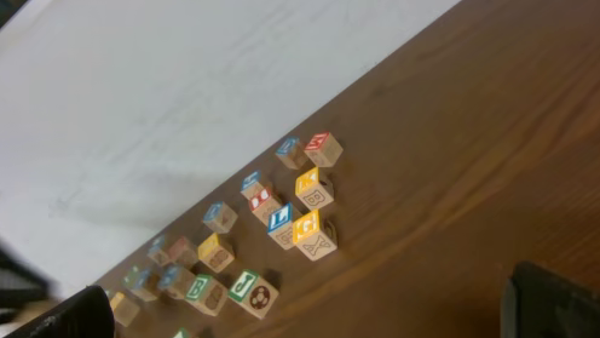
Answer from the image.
The spot at <316, 253> lies at roughly 0.366 meters from the camera.
The spot at <433, 187> lies at roughly 0.339 meters from the camera.
The spot at <592, 51> lies at roughly 0.332 meters from the camera.
The spot at <133, 4> lies at roughly 0.512 meters from the camera.
The spot at <177, 281> lies at roughly 0.460 meters from the camera.
